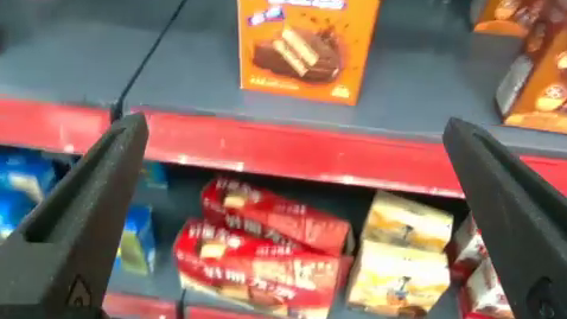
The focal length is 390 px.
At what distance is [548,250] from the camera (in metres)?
0.080

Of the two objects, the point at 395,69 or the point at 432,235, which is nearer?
the point at 395,69

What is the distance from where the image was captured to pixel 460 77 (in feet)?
1.234

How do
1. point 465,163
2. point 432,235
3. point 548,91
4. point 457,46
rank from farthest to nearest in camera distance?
point 432,235, point 457,46, point 548,91, point 465,163

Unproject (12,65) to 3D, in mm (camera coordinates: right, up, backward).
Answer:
(-261, 90, -357)

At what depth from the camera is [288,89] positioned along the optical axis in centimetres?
34.9

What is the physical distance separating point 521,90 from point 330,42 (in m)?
0.161

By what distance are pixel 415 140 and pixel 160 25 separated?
29.2 centimetres

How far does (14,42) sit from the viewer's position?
38.2cm

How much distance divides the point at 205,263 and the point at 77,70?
28.4cm

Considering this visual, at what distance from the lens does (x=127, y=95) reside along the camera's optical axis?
0.336m

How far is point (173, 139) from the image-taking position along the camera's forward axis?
0.364 metres

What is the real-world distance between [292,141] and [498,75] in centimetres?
22.0

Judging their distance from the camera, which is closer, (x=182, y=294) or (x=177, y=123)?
(x=177, y=123)

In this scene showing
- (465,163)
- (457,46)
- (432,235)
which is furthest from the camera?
(432,235)

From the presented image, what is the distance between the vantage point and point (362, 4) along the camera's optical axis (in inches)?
11.13

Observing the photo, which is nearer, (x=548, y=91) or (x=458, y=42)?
(x=548, y=91)

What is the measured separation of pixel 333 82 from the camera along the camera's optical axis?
0.335 meters

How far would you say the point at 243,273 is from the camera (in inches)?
20.36

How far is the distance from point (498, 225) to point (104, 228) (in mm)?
96

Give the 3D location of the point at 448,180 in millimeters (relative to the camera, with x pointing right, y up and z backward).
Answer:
(153, -20, -365)

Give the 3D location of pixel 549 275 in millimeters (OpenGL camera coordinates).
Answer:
(53, -23, -80)

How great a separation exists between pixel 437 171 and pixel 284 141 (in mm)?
142
